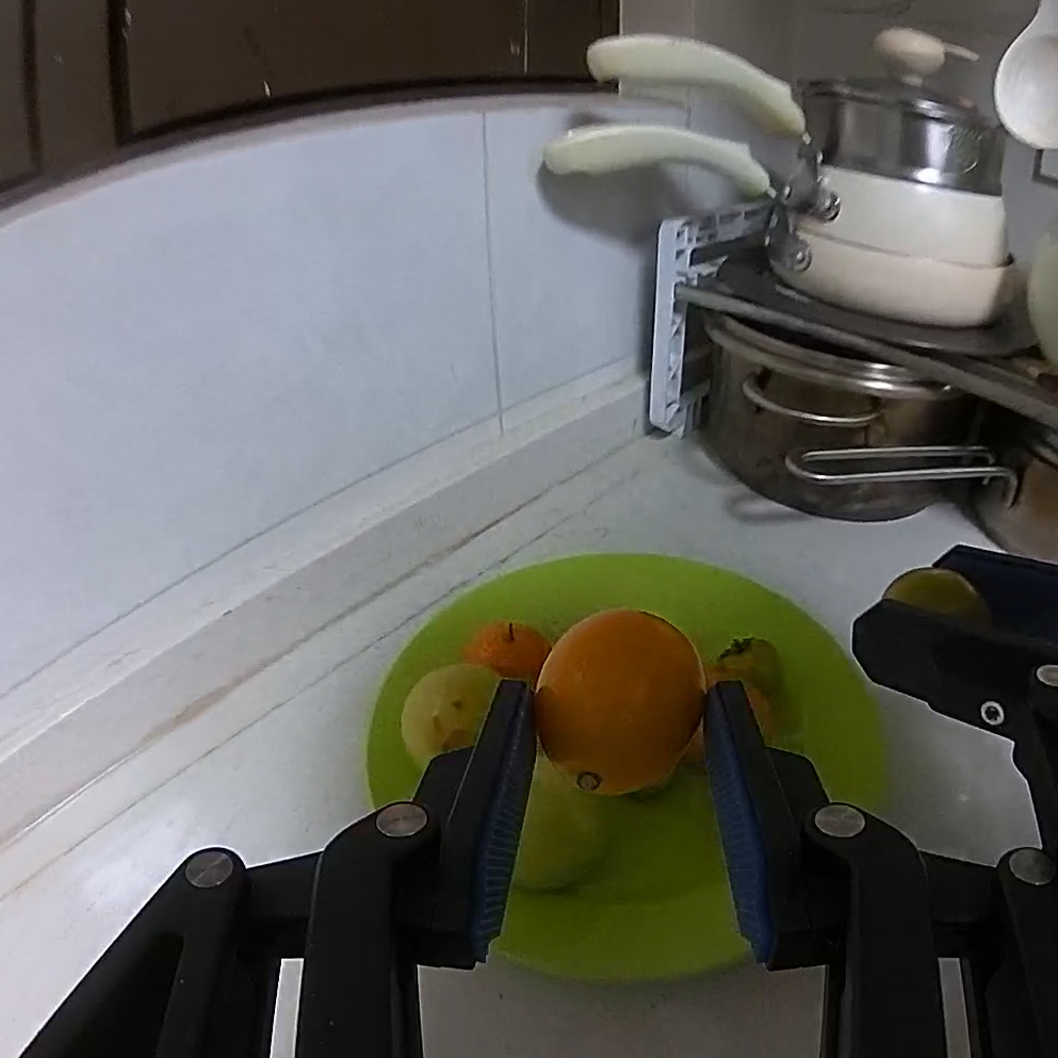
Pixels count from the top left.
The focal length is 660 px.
Prompt: How broad is the orange located at (617, 704)?
Response: My estimate is 3.0 centimetres.

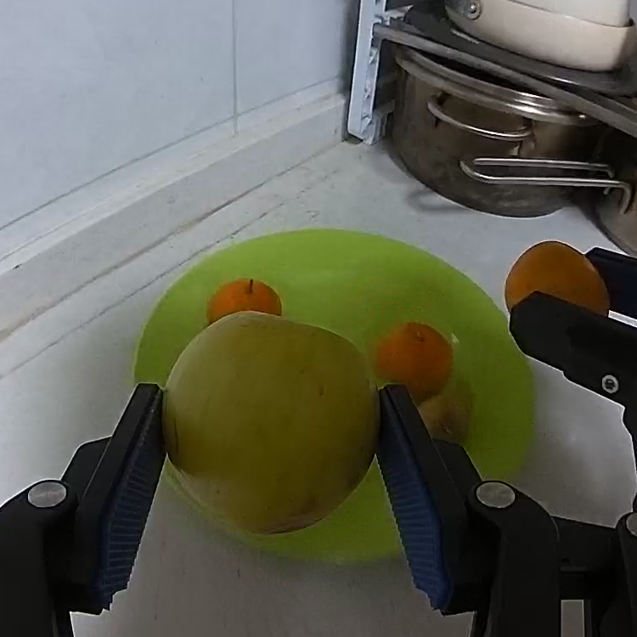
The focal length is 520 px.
Prompt: How broad is the yellow-green round fruit?
Response: My estimate is 4.5 centimetres.

